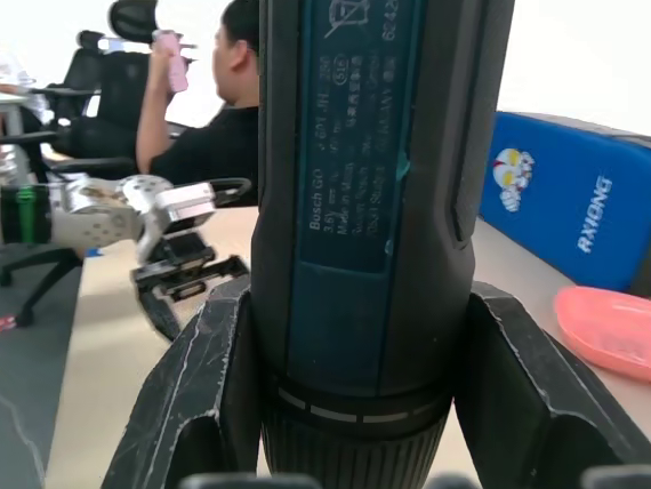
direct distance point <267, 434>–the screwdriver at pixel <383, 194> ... 0.05 m
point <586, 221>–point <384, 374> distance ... 0.59 m
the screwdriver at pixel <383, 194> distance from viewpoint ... 0.06 m
